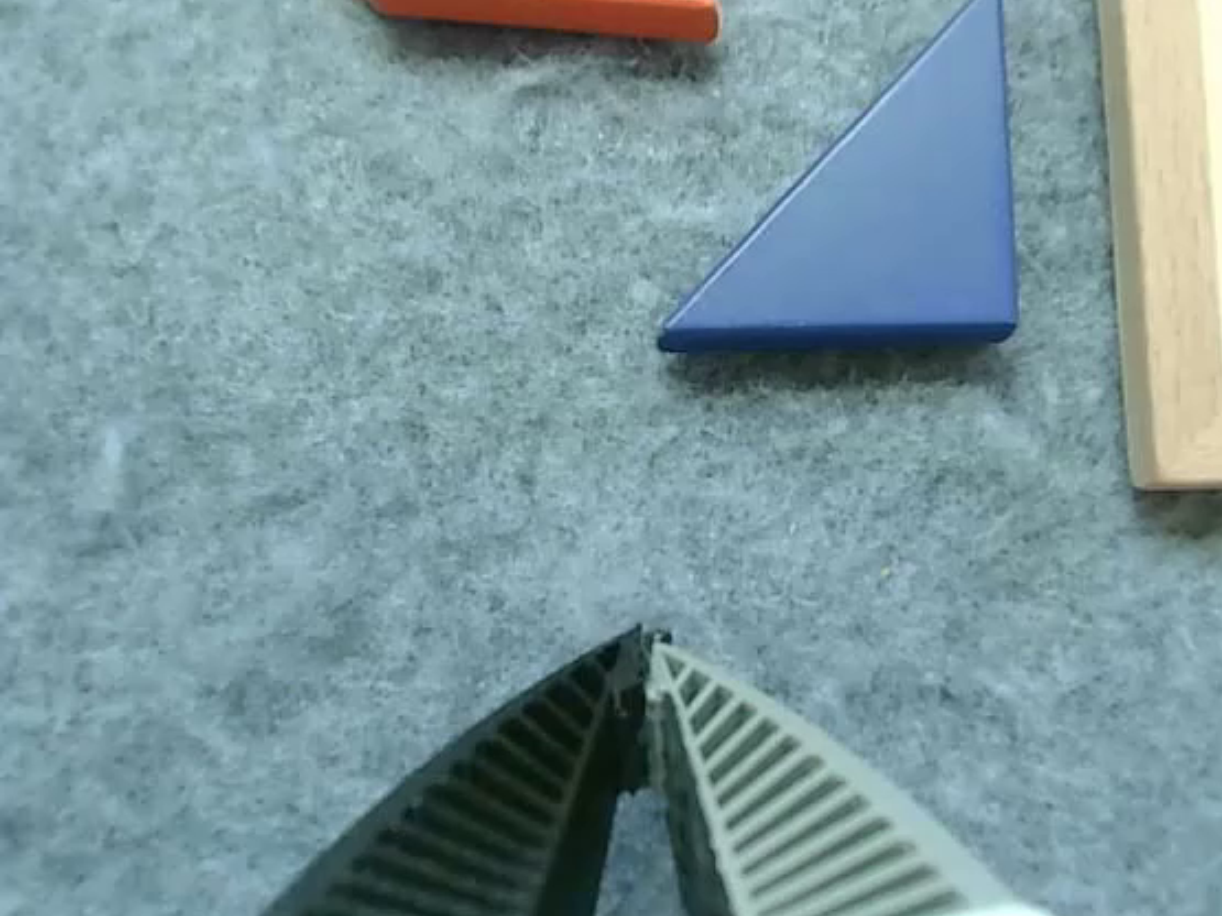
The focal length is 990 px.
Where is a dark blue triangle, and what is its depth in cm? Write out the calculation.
Pixel: (881, 227)
Opposite edges: (822, 158), (1009, 335)
Apparent size = √((1009 - 822)² + (335 - 158)²) = 257 px
Physical size ≈ 3.4 cm
Distance from the camera = focal length · physical size / apparent size = 990 · 3.4 / 257 = 13.1 cm
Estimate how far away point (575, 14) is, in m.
0.14
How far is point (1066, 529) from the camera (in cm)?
13.3
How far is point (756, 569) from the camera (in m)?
0.14
